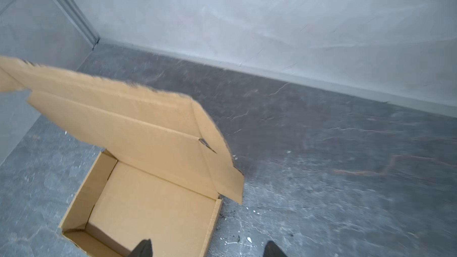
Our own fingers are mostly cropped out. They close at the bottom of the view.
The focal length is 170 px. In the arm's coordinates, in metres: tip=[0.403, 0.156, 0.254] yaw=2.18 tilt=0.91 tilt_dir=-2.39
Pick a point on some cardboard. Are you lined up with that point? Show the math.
Cardboard: at (156, 181)
Spot straight below the gripper: (229, 238)
Error right in the image ~ -0.154 m
Error up in the image ~ 0.109 m
Image right, in the arm's axes = (cos(yaw), sin(yaw)) = (cos(2.18), sin(2.18)) = (-0.572, 0.820)
Image up, in the arm's axes = (-sin(yaw), cos(yaw)) = (-0.820, -0.572)
Move = error right * image right + error up * image up = -0.154 * (-0.572, 0.820) + 0.109 * (-0.820, -0.572) = (-0.001, -0.189) m
Goal = tip + move = (0.403, 0.156) + (-0.001, -0.189) = (0.402, -0.033) m
Distance to move = sqrt((-0.001)**2 + (-0.189)**2) = 0.189 m
Lined up (within 0.02 m)? 0.189 >= 0.02, so no
